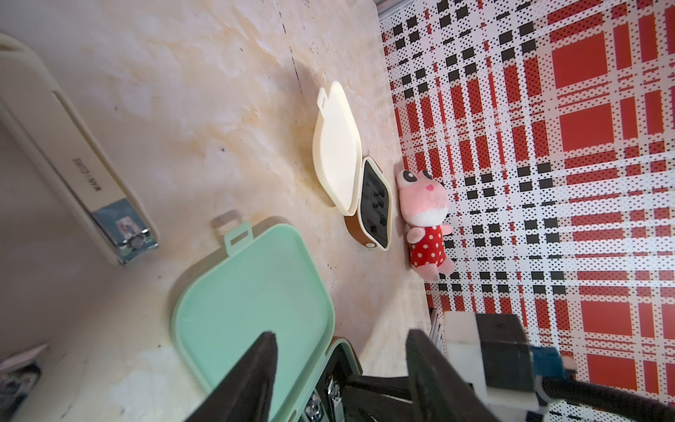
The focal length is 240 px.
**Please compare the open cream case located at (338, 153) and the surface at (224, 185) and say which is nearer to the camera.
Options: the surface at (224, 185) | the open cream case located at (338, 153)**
the surface at (224, 185)

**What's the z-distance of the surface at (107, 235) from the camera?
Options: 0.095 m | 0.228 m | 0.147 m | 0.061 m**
0.095 m

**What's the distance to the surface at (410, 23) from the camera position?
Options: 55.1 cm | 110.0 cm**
55.1 cm

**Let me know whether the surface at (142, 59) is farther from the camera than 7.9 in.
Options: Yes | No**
No

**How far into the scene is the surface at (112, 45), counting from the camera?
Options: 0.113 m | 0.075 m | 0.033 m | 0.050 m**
0.113 m

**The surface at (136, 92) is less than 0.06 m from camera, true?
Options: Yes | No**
No

